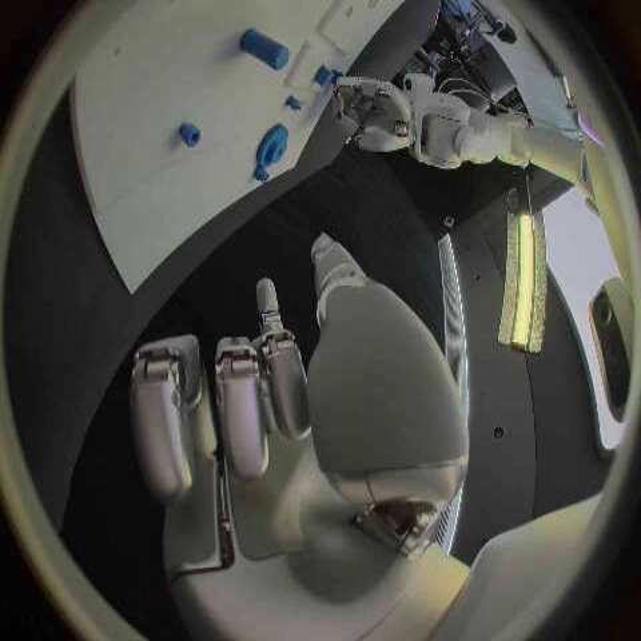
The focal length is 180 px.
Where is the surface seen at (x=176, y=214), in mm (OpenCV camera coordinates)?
(-156, -96, 154)

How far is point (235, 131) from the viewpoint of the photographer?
0.148m

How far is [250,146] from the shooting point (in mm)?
191

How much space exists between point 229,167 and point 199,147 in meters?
0.069

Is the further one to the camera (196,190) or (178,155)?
(196,190)

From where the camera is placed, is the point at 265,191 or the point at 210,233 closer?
the point at 210,233

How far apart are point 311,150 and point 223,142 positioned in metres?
0.345

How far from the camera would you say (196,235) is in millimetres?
234

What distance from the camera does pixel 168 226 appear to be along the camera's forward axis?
0.153 meters

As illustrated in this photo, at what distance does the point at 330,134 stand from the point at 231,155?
1.262 feet

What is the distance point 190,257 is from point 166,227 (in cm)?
11.2

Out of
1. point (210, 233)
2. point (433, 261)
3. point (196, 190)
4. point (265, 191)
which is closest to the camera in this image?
point (196, 190)

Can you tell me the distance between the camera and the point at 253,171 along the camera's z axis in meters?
0.243

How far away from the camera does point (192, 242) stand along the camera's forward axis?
23.6cm

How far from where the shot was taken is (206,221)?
22.2 centimetres

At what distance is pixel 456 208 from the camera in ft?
6.614

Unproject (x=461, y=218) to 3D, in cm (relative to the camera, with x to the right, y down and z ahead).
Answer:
(220.9, -123.9, 204.0)

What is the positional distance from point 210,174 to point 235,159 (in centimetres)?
4.2

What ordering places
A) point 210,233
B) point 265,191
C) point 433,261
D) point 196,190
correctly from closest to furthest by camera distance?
1. point 196,190
2. point 210,233
3. point 265,191
4. point 433,261

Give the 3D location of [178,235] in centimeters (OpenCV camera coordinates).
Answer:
(-17.4, -8.6, 18.0)

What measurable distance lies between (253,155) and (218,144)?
0.275 ft

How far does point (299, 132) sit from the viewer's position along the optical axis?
10.76 inches
